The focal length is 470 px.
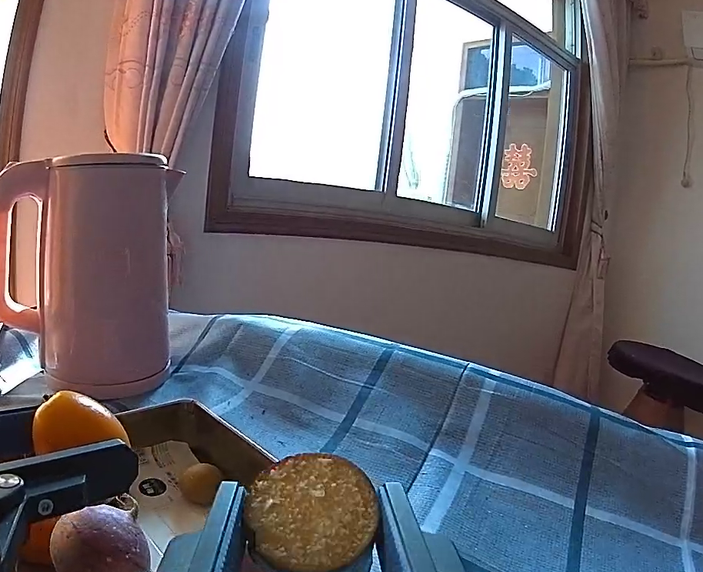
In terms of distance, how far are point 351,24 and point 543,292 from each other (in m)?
1.429

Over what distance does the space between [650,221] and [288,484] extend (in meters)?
2.592

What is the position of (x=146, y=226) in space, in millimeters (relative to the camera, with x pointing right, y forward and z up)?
(-184, 402, 60)

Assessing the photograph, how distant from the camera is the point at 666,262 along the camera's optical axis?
2.042m

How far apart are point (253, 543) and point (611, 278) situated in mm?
2625

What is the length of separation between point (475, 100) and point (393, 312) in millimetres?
944

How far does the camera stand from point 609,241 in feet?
7.472

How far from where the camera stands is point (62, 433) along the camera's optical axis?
125 millimetres

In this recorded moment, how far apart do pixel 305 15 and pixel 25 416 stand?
145.3cm

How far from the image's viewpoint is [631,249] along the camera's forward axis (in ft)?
7.207

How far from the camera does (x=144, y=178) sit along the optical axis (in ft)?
1.280

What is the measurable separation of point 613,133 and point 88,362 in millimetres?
2377

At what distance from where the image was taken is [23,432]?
13.2 cm

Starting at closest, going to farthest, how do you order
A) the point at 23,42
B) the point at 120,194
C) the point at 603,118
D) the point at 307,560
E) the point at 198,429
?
the point at 307,560 < the point at 198,429 < the point at 120,194 < the point at 23,42 < the point at 603,118

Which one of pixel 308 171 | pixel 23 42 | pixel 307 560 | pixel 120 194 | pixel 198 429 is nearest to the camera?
pixel 307 560

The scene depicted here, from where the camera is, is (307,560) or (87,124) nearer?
(307,560)

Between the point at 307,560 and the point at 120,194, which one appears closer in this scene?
the point at 307,560

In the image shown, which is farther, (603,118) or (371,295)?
(603,118)

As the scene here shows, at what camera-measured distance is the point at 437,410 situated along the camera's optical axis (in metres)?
0.393

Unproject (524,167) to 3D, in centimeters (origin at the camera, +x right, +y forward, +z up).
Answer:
(80.4, 205.7, 57.2)

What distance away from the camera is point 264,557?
9.3 centimetres

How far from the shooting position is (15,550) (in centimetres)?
7.5

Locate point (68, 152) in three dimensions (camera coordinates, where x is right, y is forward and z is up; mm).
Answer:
(-639, 929, 340)
